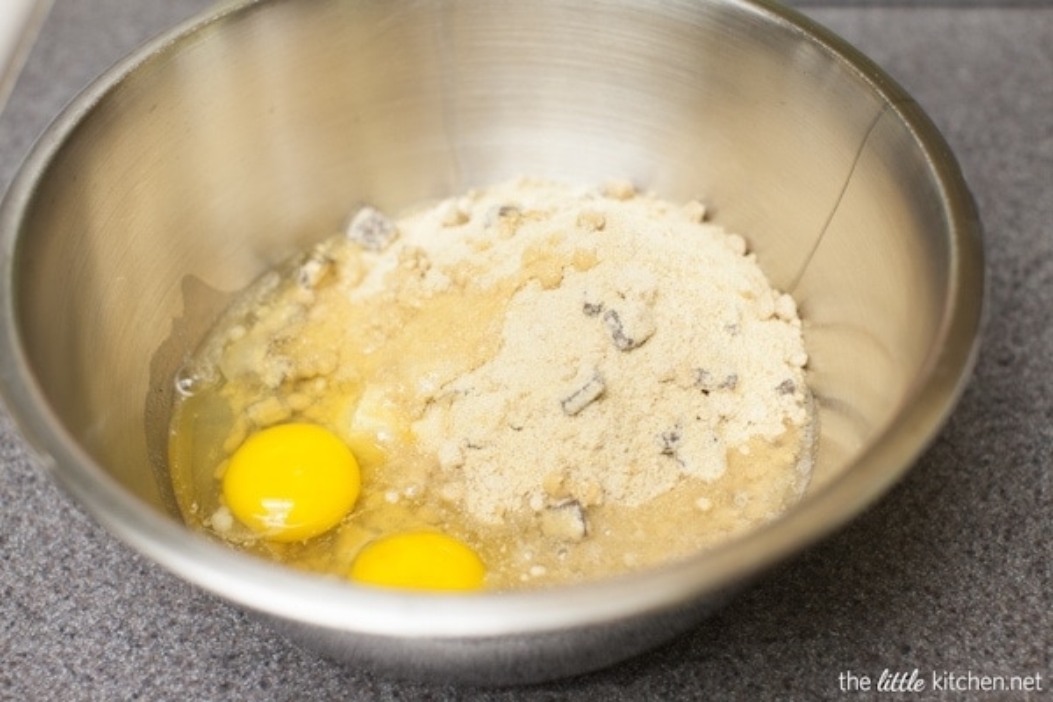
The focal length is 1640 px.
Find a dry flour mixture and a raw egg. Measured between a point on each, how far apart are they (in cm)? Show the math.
Dry flour mixture: at (508, 390), depth ≈ 47.4 cm
Raw egg: at (292, 481), depth ≈ 46.5 cm
Offset in the image plane ≈ 6.6 cm
Depth offset = 47.4 - 46.5 = 0.9 cm
Distance = √(offset in the image plane² + depth offset²) = √(6.6² + 0.9²) = 6.7 cm
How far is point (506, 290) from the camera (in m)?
0.495
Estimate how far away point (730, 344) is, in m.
0.486
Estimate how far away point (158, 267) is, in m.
0.507
